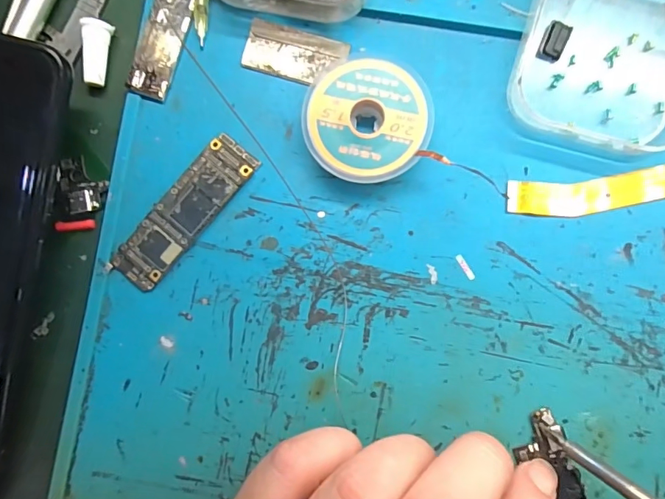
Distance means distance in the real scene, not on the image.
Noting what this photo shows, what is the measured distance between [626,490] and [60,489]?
19.3 centimetres

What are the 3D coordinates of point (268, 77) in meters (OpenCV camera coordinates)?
(-0.025, -0.066, 0.167)

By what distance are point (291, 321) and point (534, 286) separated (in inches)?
3.60

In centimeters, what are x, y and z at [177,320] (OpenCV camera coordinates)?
(-5.8, 2.7, 16.3)

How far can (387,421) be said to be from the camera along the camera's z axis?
0.528 ft

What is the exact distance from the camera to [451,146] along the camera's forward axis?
0.17m

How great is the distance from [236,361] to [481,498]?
92 mm

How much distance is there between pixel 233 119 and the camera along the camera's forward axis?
6.61 inches

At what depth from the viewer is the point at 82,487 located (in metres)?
0.16

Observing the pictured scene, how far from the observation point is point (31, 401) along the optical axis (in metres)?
0.16

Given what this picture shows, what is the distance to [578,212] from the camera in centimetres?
16.4

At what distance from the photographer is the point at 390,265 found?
165 millimetres

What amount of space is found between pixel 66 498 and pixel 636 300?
0.22m

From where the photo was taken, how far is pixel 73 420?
161 millimetres

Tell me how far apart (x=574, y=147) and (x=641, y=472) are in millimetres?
121

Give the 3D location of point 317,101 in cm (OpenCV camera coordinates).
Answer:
(-0.5, -5.3, 15.6)

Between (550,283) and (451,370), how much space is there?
49 millimetres

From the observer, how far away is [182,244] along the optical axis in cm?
16.1
